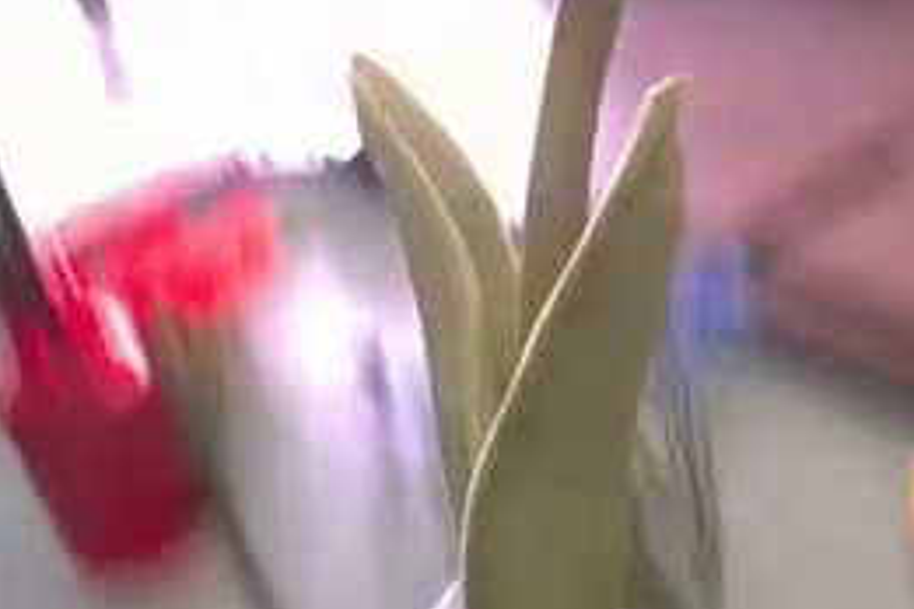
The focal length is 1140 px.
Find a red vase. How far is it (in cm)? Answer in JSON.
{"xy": [85, 418], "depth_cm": 40.9}
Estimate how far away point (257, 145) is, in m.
0.710
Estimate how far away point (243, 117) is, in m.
0.741
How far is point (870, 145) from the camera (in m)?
2.312
